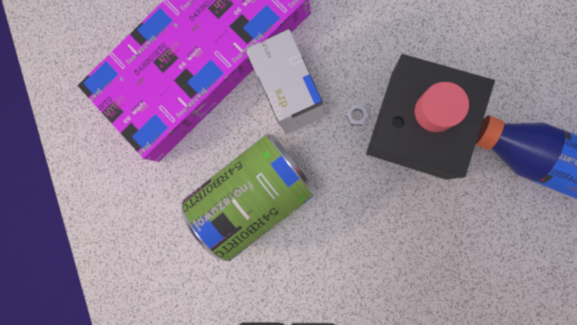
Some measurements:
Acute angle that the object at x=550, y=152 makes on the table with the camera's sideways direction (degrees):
24 degrees
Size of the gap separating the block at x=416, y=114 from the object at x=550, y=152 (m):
0.009 meters
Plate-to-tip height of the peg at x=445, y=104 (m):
0.027 meters
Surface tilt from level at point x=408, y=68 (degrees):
0 degrees
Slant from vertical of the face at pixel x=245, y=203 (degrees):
80 degrees
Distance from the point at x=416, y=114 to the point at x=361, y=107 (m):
0.072 meters
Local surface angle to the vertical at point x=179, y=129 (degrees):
1 degree
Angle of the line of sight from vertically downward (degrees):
7 degrees
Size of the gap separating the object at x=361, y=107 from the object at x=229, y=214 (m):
0.069 meters
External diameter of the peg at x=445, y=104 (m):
0.037 meters
